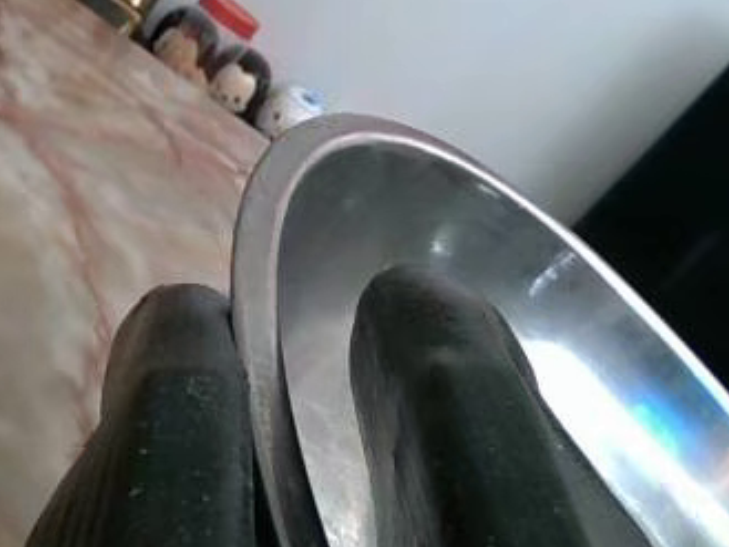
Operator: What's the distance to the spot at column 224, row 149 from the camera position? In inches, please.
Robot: 28.6 inches, roughly.
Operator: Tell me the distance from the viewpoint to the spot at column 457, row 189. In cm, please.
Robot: About 19.2 centimeters.
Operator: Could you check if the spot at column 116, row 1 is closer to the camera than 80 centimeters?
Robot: Nope
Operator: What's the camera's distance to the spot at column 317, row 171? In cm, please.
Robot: Estimated at 14.1 centimeters.
